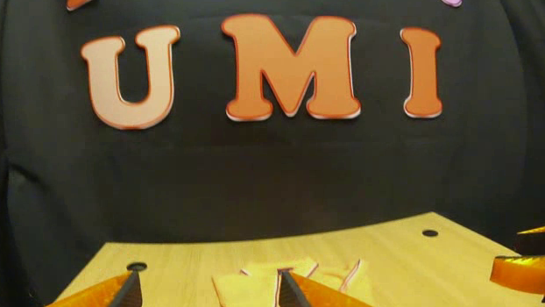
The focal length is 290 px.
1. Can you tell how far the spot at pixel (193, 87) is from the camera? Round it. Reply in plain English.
It's 26 inches away.
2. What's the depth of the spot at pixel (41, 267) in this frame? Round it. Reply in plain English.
Around 25 inches.
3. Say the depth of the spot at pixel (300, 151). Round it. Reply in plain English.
The camera is 29 inches from the spot at pixel (300, 151).
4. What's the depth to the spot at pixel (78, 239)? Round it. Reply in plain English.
It's 26 inches away.
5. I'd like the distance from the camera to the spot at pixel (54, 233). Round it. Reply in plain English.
It's about 25 inches away.
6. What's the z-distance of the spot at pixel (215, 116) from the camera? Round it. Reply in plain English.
It's roughly 27 inches from the lens.
